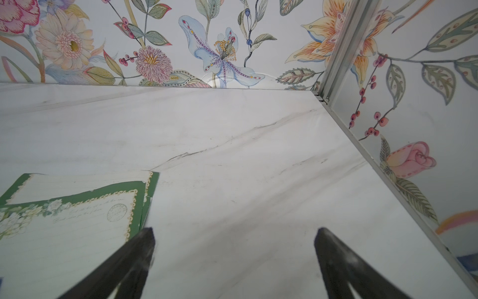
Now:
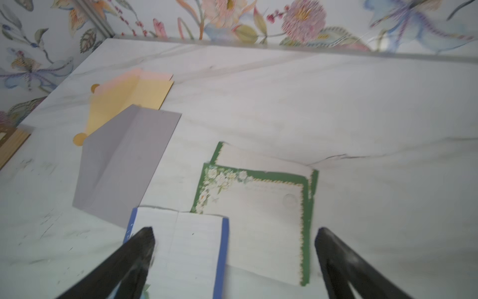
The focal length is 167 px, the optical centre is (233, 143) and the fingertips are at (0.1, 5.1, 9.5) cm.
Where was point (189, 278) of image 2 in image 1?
out of view
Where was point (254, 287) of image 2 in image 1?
out of view
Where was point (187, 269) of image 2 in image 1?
out of view
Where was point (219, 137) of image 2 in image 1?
[30, 169]
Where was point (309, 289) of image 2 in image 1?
out of view
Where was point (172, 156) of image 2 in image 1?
out of view
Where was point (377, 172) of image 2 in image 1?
[211, 159]
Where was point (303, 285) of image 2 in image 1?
out of view
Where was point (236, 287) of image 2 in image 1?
out of view
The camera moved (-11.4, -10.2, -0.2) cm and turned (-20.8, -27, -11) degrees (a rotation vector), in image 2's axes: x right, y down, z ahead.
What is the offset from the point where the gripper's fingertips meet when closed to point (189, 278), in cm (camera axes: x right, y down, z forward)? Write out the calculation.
Match in image 1: out of view, so can't triangulate
Estimated depth ≈ 22.6 cm
Right of the camera ≈ -6.0 cm
Down from the camera ≈ 17.1 cm
Offset = (right, down, depth) - fingertips = (-6.0, 17.1, 22.6) - (0.1, 5.1, 9.5) = (-6.1, 12.0, 13.1) cm
Between the fingers? no
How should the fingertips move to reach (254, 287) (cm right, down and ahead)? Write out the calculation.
Match in image 1: out of view, so can't triangulate
Estimated depth ≈ 20.8 cm
Right of the camera ≈ 2.6 cm
Down from the camera ≈ 16.7 cm
Offset = (right, down, depth) - fingertips = (2.6, 16.7, 20.8) - (0.1, 5.1, 9.5) = (2.5, 11.6, 11.3) cm
Between the fingers? no
